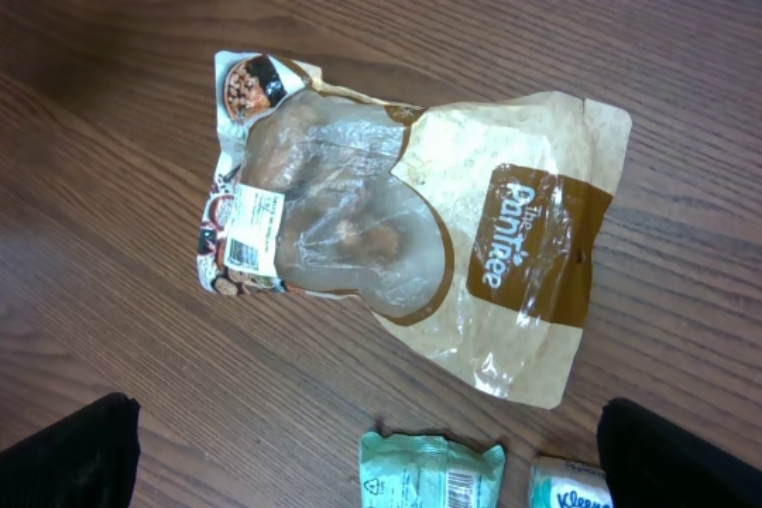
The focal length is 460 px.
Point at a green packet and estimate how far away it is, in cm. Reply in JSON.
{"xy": [422, 472], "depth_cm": 24.7}
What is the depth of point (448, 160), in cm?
22.6
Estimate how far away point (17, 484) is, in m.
0.06
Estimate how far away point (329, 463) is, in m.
0.28
